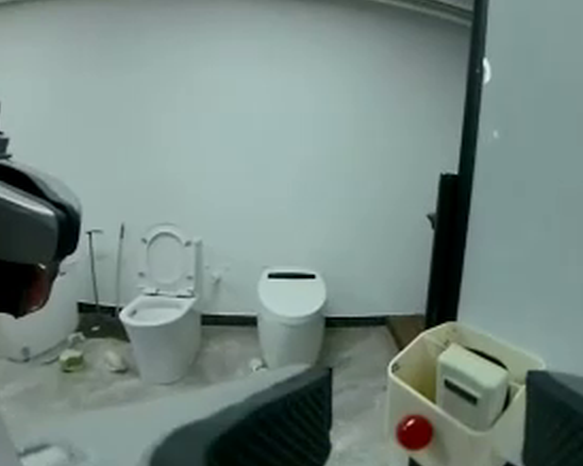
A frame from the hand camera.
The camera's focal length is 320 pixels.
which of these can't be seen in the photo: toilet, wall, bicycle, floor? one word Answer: bicycle
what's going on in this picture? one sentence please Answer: a gripper with dark ridged fingers is in a room with white toilets along a pale wall, next to a cream container with a red round part on its front.
I'm wondering how far the point @ (473, 384) is from pixel (181, 137). Reply in plain English. Answer: A straight line from pixel (181, 137) to the point @ (473, 384) would be 8 feet long.
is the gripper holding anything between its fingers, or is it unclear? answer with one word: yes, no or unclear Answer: unclear
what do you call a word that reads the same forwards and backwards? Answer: a palindrome
Is the red round knob @ (411, 430) further back in the scene than the point @ (473, 384)? (yes/no) Answer: yes
